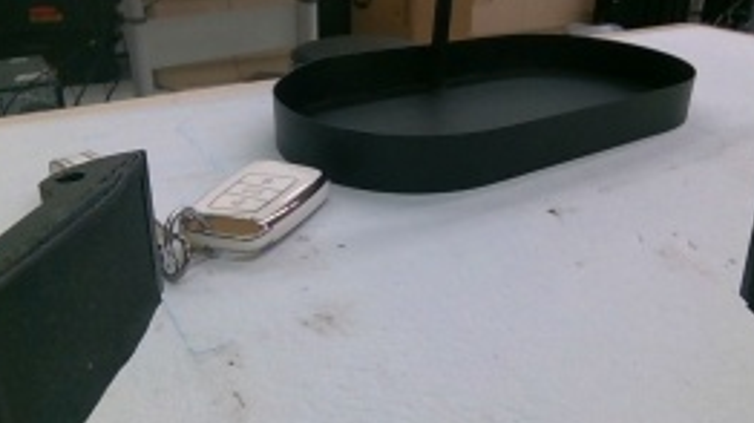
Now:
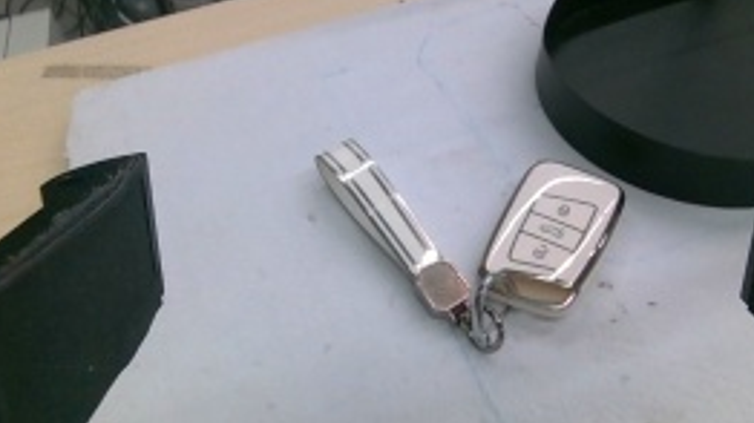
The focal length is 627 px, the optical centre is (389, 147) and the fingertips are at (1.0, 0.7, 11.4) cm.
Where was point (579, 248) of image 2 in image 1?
[275, 201]
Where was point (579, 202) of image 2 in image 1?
[282, 177]
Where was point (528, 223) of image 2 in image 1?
[232, 188]
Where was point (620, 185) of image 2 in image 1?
[327, 177]
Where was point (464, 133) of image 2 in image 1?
[204, 165]
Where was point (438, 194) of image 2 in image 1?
[167, 196]
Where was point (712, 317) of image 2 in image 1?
[393, 250]
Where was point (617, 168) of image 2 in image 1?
[328, 170]
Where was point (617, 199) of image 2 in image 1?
[318, 177]
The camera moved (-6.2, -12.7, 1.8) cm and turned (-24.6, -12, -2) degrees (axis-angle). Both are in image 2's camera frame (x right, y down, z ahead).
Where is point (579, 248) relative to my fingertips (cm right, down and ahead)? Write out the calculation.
In image 1: (275, 201)
Lens distortion: small
Corrected for the turn = (275, 201) rotated by (24.6, 12, 2) degrees = (410, -79)
Disparity in y = -79 - 248 = -327 px
Pixels from centre = -79 - 147 = -226 px
Depth = (focal length * move down - pixels from centre * move ahead) / disparity = (627 * (-12.7) - (-226) * 1.8) / (-327) = (-7962.9 - (-406.8)) / (-327) = -7556.1 / (-327) = 23.1 cm
Right of the camera = (x - centre x) * depth / focal length = (579 - 389) * 23.1 / 627 = 7.0 cm
Down from the camera = (y - centre y) * depth / focal length = (248 - 147) * 23.1 / 627 = 3.7 cm
Offset = (right, down, depth) - fingertips = (7.0, 3.7, 23.1) - (1.0, 0.7, 11.4) = (6.0, 3.0, 11.7) cm
Would closing now pinch that exact spot? no
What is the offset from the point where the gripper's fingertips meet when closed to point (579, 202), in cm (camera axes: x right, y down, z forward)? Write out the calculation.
In image 1: (282, 177)
Lens distortion: small
Corrected for the turn = (282, 177) rotated by (24.6, 12, 2) degrees = (417, -106)
Disparity in y = -106 - 202 = -308 px
Pixels from centre = -106 - 147 = -253 px
Depth = (focal length * move down - pixels from centre * move ahead) / disparity = (627 * (-12.7) - (-253) * 1.8) / (-308) = (-7962.9 - (-455.4)) / (-308) = -7507.5 / (-308) = 24.4 cm
Right of the camera = (x - centre x) * depth / focal length = (579 - 389) * 24.4 / 627 = 7.4 cm
Down from the camera = (y - centre y) * depth / focal length = (202 - 147) * 24.4 / 627 = 2.1 cm
Offset = (right, down, depth) - fingertips = (7.4, 2.1, 24.4) - (1.0, 0.7, 11.4) = (6.4, 1.4, 13.0) cm
Would closing now pinch that exact spot? no
